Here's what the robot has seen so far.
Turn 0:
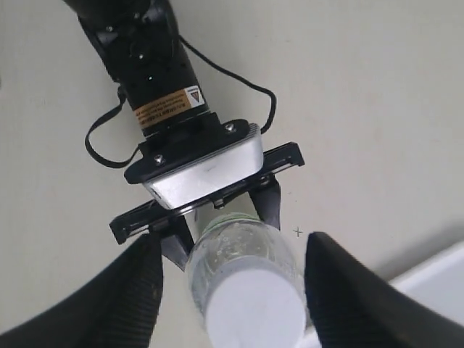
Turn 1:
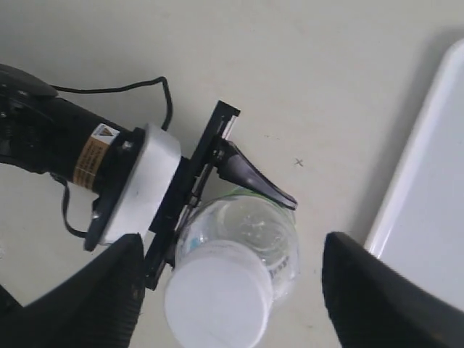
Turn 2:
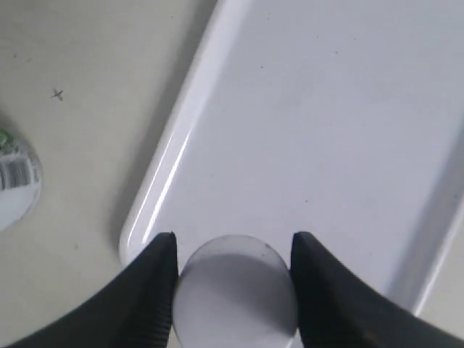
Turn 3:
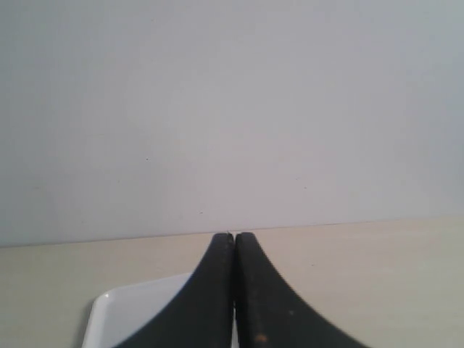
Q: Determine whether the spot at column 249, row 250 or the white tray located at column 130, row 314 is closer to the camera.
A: the spot at column 249, row 250
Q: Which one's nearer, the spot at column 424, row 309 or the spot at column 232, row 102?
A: The spot at column 424, row 309, it seems.
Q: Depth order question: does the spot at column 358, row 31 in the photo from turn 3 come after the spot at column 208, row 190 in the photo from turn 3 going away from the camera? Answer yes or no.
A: no
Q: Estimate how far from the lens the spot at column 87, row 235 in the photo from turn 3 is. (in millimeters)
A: 768 mm.
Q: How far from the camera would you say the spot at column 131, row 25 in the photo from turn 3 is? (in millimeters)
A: Approximately 625 mm.
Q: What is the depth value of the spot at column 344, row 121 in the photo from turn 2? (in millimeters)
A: It's about 244 mm away.
